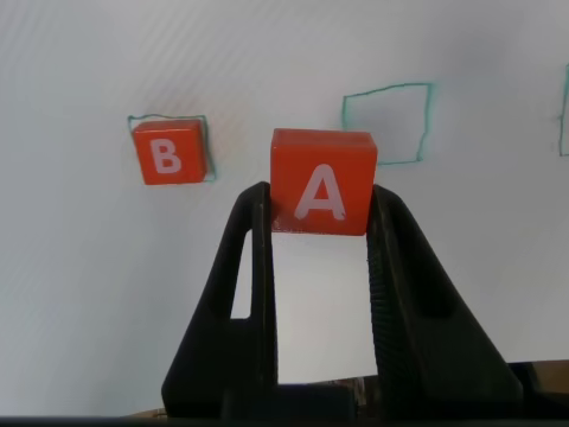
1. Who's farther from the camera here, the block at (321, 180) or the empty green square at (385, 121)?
The farther one is the empty green square.
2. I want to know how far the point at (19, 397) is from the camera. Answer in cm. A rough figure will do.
30 centimetres from the camera.
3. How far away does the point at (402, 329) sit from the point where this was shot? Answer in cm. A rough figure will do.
Looks like 8 centimetres.
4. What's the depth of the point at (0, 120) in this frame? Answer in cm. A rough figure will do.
19 centimetres.
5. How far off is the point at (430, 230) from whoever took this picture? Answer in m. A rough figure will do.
About 0.22 metres.
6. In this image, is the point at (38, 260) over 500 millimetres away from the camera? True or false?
false
